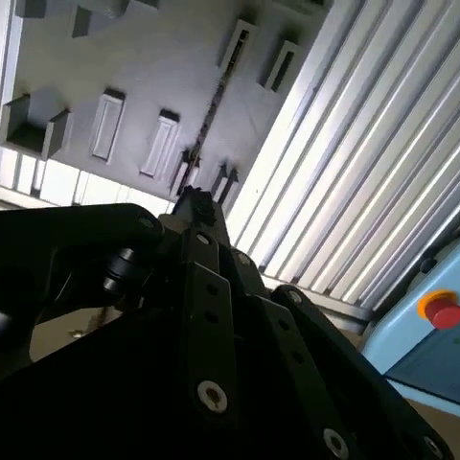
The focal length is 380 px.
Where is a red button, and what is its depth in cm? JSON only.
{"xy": [444, 313], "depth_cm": 34.0}
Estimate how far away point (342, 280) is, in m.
0.40
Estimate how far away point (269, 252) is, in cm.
38.6
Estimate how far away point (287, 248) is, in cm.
38.0
